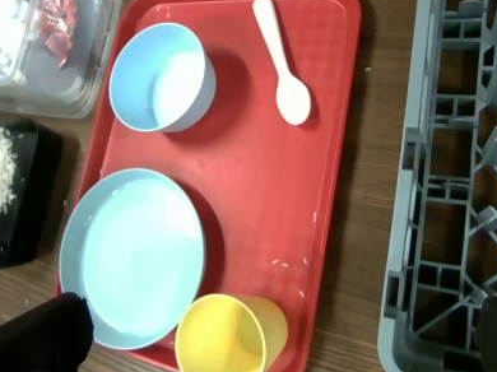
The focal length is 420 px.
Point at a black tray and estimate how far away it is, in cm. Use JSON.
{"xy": [12, 229], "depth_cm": 46.6}
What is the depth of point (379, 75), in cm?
39.5
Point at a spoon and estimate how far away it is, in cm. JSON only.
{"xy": [292, 89], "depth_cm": 41.1}
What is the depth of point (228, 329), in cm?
35.7
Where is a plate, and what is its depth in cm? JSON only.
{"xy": [130, 257], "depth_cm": 44.4}
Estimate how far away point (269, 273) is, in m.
0.389
